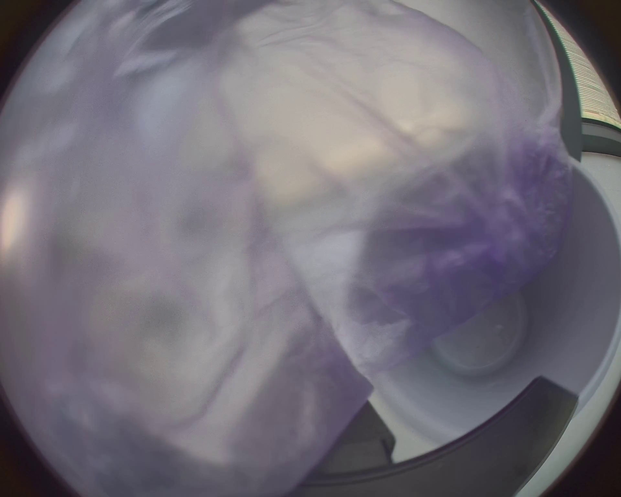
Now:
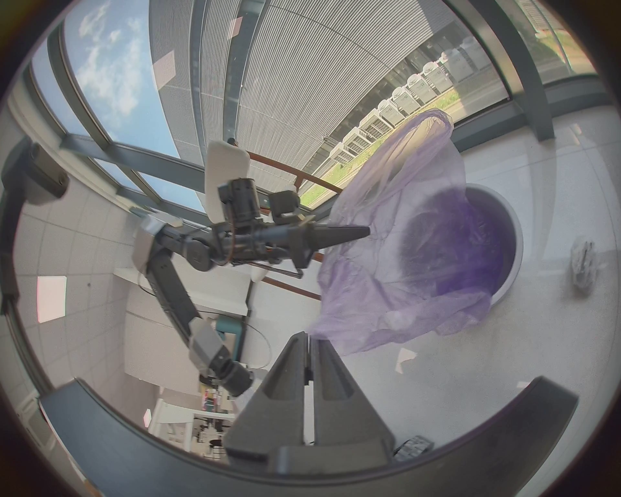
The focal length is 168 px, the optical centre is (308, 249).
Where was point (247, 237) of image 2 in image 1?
out of view
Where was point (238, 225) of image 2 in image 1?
out of view
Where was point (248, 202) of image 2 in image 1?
out of view
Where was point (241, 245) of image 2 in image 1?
out of view
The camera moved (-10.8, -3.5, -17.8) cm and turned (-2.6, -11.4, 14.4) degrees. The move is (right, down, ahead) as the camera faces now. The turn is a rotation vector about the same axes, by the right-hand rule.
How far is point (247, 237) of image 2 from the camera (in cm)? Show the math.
Same point in image 1: out of view, so can't triangulate
Depth ≈ 23.1 cm
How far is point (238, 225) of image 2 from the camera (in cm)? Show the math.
Same point in image 1: out of view, so can't triangulate
Depth ≈ 23.2 cm
